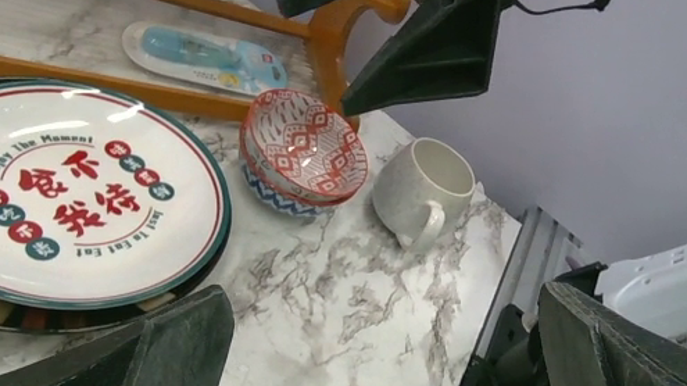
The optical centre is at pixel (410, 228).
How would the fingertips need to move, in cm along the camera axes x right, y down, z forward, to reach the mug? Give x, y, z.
(1.9, -5.3, 37.1)
